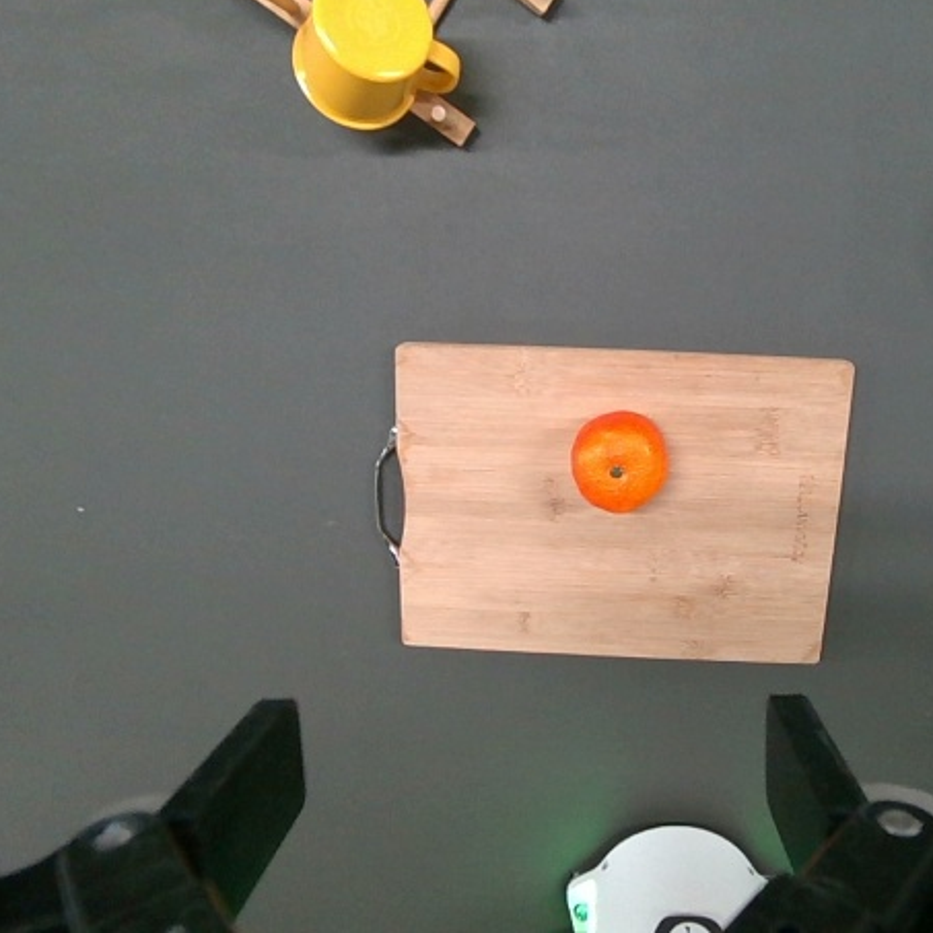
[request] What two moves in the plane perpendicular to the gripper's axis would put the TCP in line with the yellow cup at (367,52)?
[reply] Left by 11.2cm, then up by 25.7cm
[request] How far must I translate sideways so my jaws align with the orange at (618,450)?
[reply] Right by 3.1cm
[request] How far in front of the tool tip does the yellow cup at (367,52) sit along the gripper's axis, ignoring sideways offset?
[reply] 30.1cm
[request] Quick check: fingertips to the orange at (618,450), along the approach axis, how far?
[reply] 37.1cm
